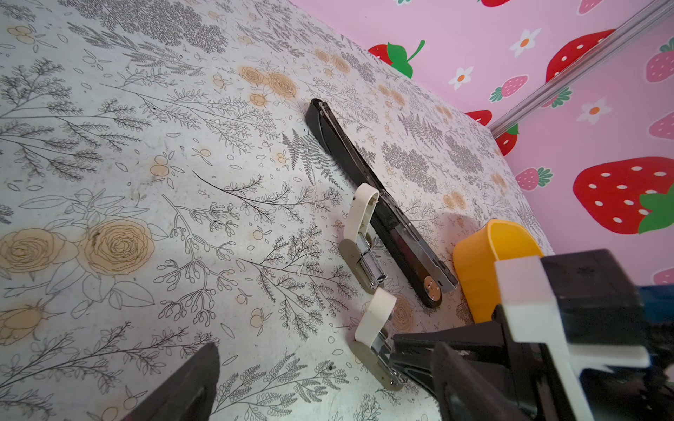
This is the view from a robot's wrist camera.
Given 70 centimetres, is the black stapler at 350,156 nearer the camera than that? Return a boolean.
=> True
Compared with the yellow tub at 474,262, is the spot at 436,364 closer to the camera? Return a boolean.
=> True
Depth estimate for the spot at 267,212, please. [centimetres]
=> Around 23.4 centimetres.
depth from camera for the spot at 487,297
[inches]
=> Looks like 11.9 inches.
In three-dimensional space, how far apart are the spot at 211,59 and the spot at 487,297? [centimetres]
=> The distance is about 43.8 centimetres.
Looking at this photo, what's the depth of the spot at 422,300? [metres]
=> Its depth is about 0.290 metres.
